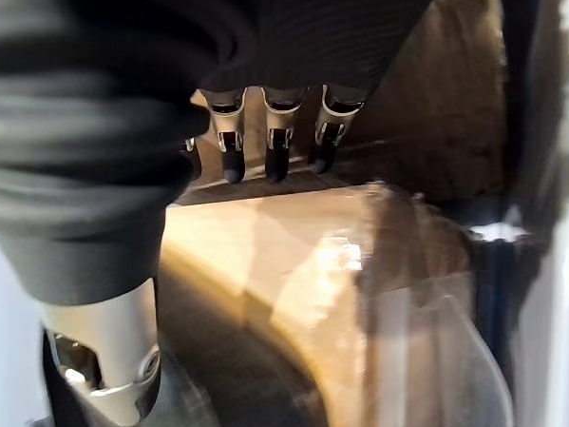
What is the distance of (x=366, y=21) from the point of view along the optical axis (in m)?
0.067

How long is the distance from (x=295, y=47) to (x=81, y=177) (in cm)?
5.4

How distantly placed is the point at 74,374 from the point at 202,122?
6.4cm

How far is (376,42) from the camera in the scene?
2.95 inches

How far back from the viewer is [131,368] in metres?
0.070

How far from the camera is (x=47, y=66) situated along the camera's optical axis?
3.8 cm

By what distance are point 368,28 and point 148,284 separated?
75 millimetres

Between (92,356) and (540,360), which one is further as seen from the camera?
(540,360)

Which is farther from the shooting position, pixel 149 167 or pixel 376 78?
pixel 376 78

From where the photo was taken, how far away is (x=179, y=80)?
0.052 m

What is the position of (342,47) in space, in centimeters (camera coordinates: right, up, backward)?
(1.4, 4.0, -7.5)

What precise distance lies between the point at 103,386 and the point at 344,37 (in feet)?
0.330

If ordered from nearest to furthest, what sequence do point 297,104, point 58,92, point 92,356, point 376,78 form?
1. point 58,92
2. point 92,356
3. point 376,78
4. point 297,104

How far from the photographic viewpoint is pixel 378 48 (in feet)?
0.255

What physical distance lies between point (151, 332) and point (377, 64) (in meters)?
0.091

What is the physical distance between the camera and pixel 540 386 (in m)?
0.107

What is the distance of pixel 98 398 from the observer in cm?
7.0

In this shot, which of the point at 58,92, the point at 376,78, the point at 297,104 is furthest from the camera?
the point at 297,104

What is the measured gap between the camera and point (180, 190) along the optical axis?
59mm

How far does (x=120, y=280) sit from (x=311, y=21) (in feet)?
0.215

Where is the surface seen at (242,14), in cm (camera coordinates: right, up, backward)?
(-0.8, 3.6, -5.5)

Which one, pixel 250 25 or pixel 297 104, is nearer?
pixel 250 25

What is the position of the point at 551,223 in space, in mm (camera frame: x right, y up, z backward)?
(92, -3, -110)
